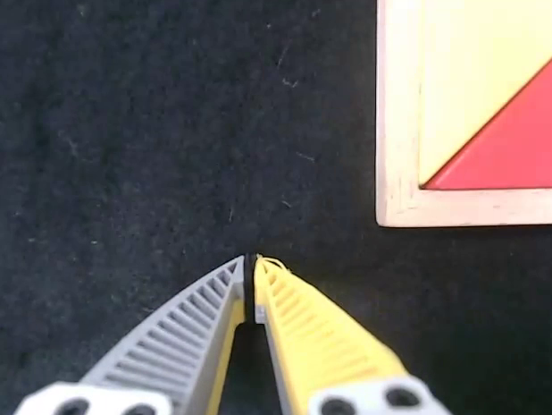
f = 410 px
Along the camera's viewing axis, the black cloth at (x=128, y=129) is 131 millimeters out.
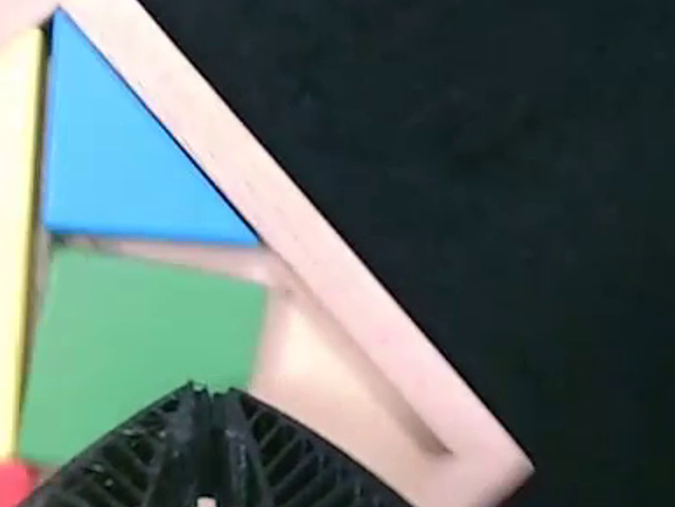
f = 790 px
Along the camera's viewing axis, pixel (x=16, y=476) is 125 millimeters out.
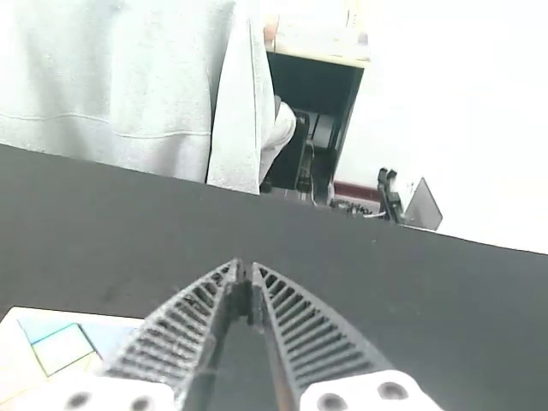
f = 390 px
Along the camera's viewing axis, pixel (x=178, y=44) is 546 millimeters out.
